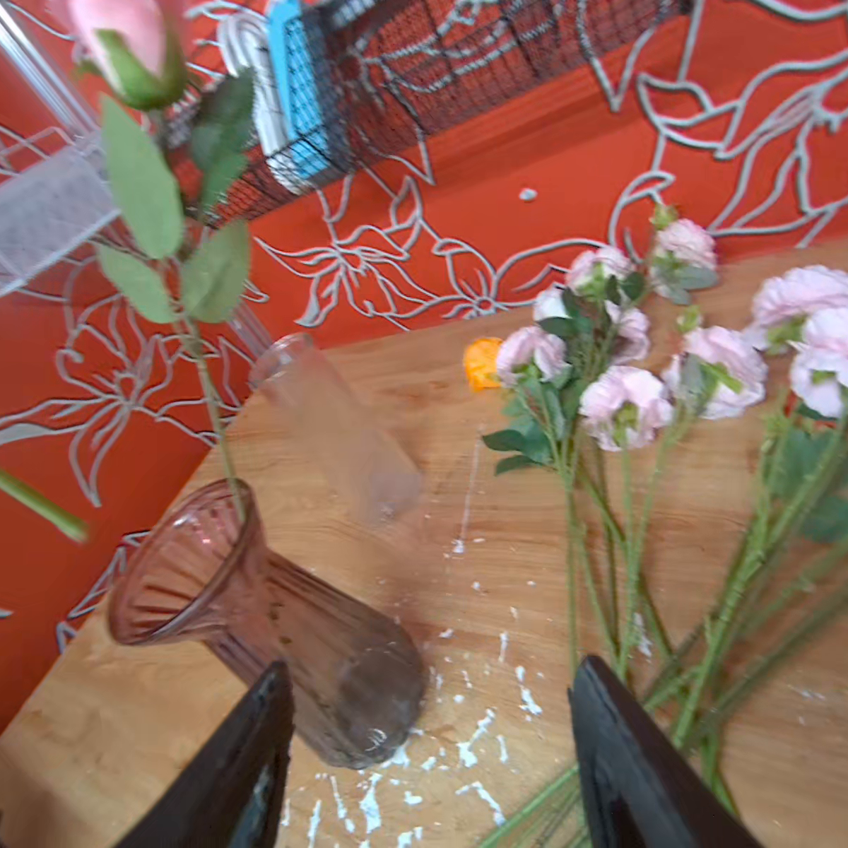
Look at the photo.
Input: Along the tool's pointing axis, how far past the tip is the vase at x=345, y=651, in inches?
Output: Around 6.2 in.
Input: Relative to my fingertips, how far to the side is the pale pink sheaf at x=623, y=404, in inches?
Output: 6.7 in right.
Input: How deep is the pale pink sheaf at x=623, y=404 relative to the fingertips, in the gripper's pointing direction, in inches?
Output: Around 12.4 in.
